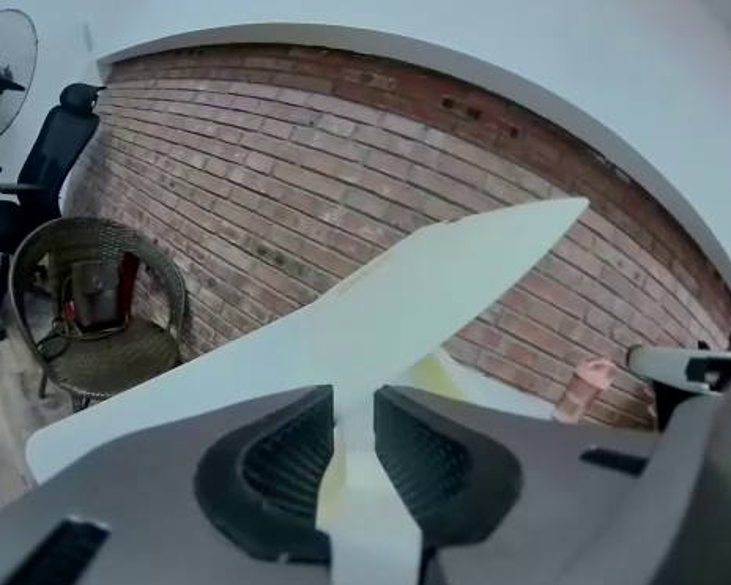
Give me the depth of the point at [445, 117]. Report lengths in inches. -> 19.9
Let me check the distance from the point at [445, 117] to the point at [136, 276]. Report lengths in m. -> 1.239
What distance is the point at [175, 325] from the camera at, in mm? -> 654
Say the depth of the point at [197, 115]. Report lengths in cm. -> 61.7
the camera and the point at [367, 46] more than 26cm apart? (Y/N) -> Y
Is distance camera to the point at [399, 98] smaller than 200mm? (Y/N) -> N
